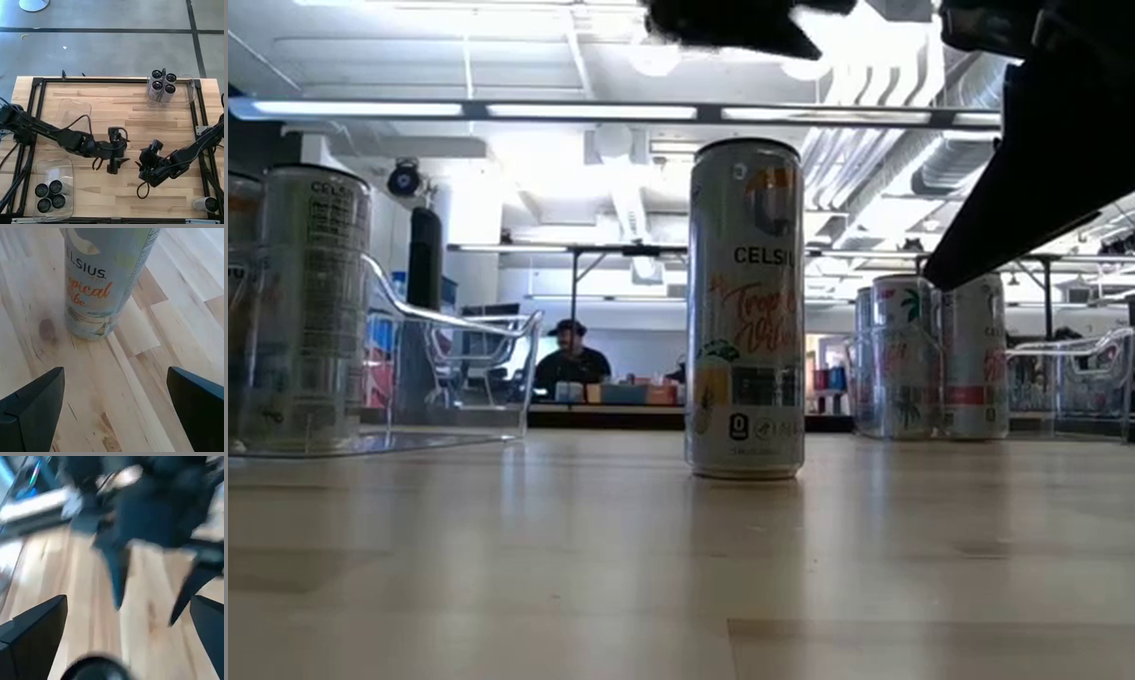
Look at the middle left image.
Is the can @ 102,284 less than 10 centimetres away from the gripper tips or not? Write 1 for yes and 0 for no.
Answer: 1
